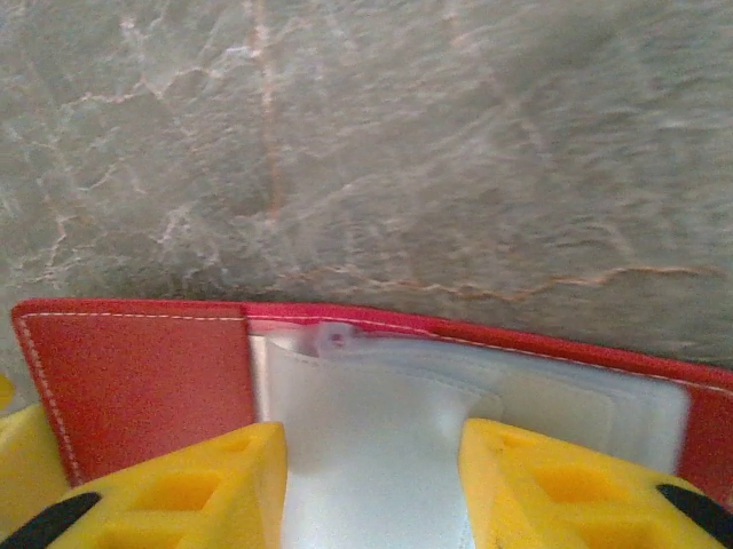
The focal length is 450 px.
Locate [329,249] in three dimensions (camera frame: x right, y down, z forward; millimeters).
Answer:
(-9, -4, 96)

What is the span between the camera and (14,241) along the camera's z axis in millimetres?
144

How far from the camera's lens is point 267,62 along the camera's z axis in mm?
87

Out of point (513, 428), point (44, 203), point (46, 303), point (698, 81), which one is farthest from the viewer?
point (44, 203)

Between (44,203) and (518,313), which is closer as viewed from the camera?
(518,313)

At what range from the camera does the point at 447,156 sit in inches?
3.13

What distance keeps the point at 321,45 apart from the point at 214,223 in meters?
0.048

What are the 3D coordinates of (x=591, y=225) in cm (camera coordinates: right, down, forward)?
(3.7, -0.7, 7.4)

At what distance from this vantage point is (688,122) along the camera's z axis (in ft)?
0.210

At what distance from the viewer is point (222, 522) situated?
5.8 cm

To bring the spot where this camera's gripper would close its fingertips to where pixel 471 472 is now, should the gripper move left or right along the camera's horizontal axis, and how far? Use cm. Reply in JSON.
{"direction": "right", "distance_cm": 1.9}

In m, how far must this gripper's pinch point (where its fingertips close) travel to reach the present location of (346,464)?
0.015

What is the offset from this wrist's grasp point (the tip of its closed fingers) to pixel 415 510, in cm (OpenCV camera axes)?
(1.0, 2.0, 0.9)

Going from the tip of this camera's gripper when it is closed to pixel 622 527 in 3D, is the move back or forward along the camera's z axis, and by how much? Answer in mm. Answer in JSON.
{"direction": "back", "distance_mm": 35}

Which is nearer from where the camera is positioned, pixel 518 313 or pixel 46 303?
pixel 518 313

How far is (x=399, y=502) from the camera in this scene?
103mm

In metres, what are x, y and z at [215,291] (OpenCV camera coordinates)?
(-0.040, 0.005, 0.114)

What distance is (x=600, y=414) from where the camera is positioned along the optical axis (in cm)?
8.0

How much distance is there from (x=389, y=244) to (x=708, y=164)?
53 mm

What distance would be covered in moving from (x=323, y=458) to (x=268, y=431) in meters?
0.026

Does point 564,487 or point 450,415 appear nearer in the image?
point 564,487

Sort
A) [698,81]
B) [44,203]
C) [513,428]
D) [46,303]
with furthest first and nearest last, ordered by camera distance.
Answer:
[44,203], [46,303], [513,428], [698,81]

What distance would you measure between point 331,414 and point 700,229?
7.8 cm

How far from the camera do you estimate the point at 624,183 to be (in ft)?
0.229

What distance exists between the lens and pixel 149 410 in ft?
0.370

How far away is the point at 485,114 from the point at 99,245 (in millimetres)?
112

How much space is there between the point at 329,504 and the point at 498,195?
0.083 meters
